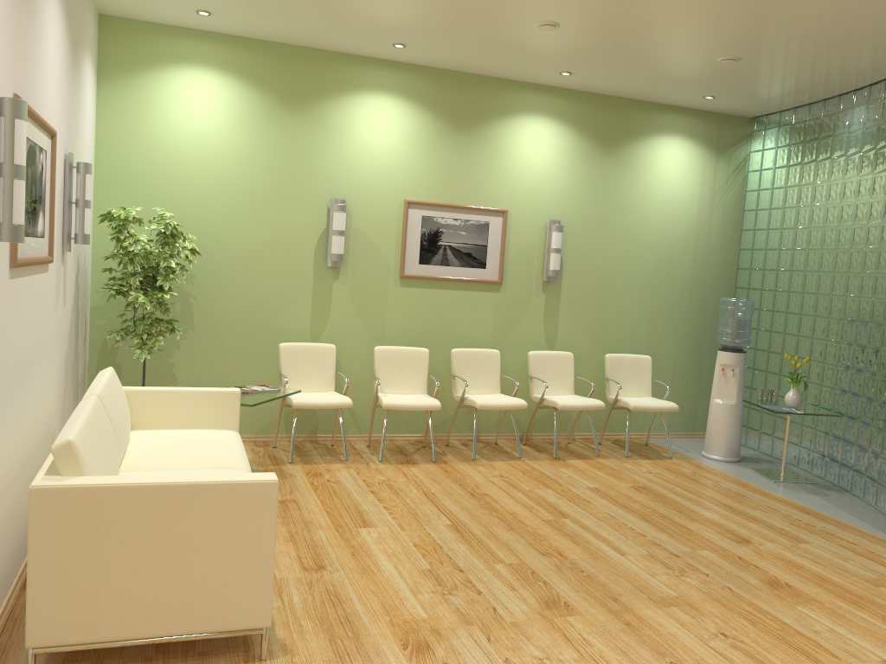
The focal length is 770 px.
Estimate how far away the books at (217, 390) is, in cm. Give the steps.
Endpoints: (192, 387), (242, 394)
Physical size ≈ 35.2 cm
Apparent size = √((242 − 192)² + (394 − 387)²) = 50 px
Distance = focal length × physical size / apparent size = 770 × 35.2 / 50 = 542.1 cm
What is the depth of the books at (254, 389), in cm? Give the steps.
Endpoints: (232, 387), (280, 390)
Physical size ≈ 34.9 cm
Apparent size = √((280 − 232)² + (390 − 387)²) = 48 px
Distance = focal length × physical size / apparent size = 770 × 34.9 / 48 = 559.9 cm
